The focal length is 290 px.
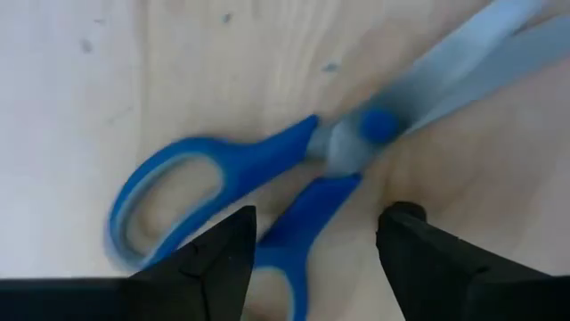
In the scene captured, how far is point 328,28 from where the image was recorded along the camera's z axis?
87 mm

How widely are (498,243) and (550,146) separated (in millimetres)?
35

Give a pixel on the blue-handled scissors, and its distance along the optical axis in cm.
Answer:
[266,176], 10.2 cm

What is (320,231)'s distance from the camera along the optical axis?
10.5 cm

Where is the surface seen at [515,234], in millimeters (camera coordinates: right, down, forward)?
(76, 24, 95)

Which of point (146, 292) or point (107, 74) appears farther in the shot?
point (107, 74)

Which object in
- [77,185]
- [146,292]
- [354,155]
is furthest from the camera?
[77,185]

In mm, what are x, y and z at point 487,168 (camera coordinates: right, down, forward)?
(63, 2, 91)

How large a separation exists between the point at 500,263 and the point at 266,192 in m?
0.071

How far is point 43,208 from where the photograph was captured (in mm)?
132

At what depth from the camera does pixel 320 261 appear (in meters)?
0.113

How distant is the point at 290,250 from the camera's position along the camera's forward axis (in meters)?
0.108

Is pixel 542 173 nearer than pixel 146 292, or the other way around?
pixel 146 292

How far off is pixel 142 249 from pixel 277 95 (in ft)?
0.303

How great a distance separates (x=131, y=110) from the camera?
108 mm

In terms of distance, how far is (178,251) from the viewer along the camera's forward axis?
0.069m

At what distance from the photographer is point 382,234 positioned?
0.322 ft

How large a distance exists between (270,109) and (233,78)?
0.016 metres
